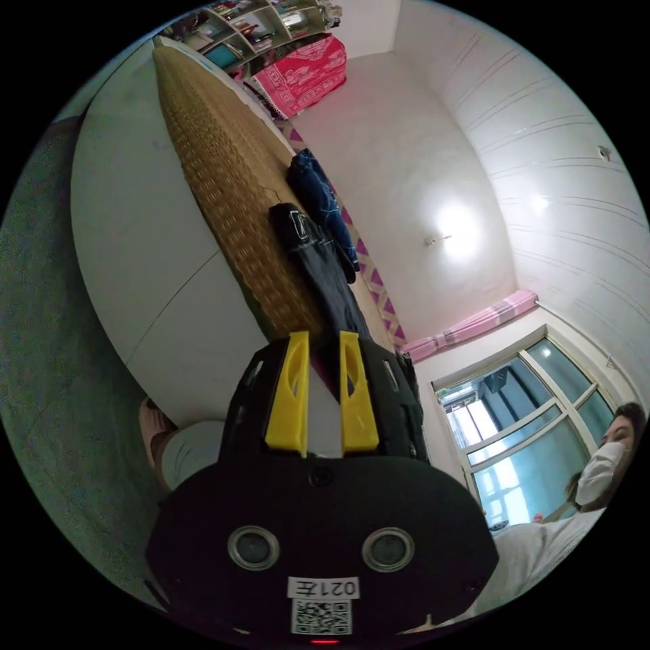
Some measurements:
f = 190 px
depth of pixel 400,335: 269.0cm.
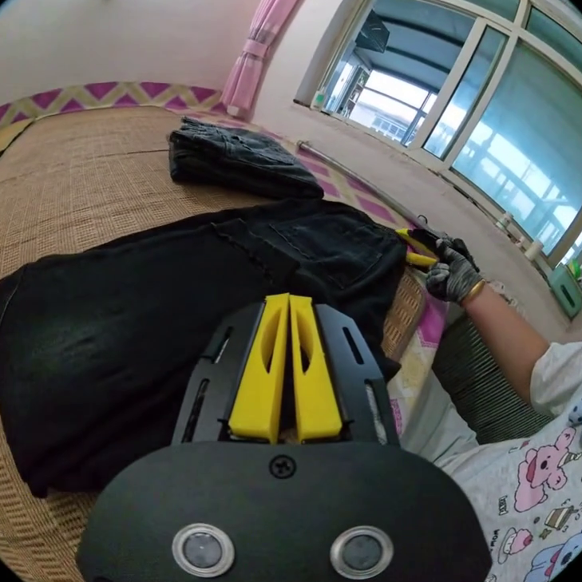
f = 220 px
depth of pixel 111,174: 36.6cm.
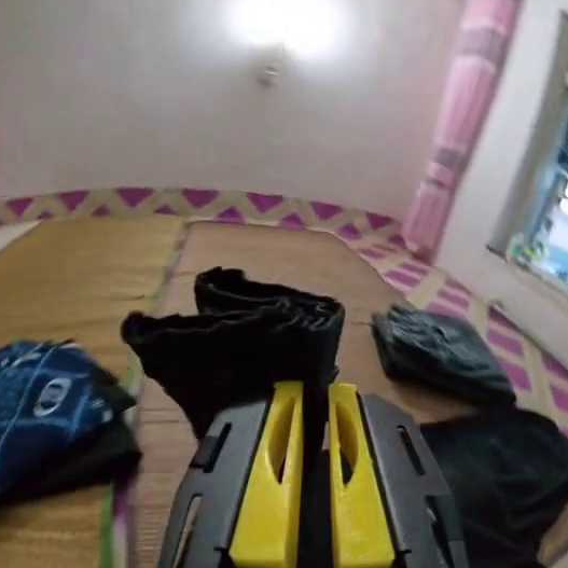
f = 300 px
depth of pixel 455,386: 64.2cm.
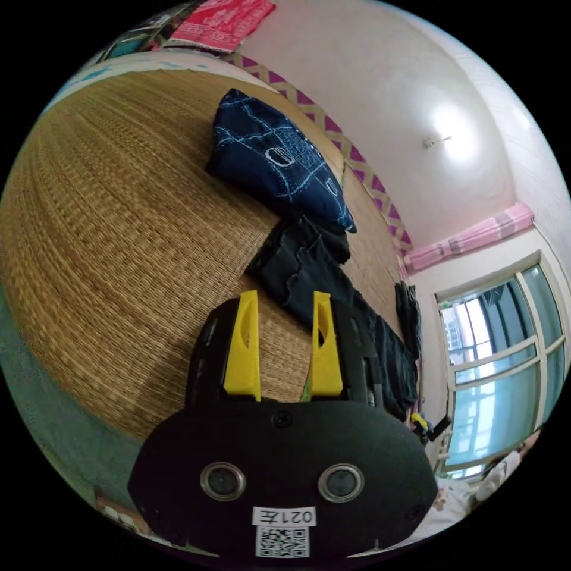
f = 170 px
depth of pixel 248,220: 22.5cm.
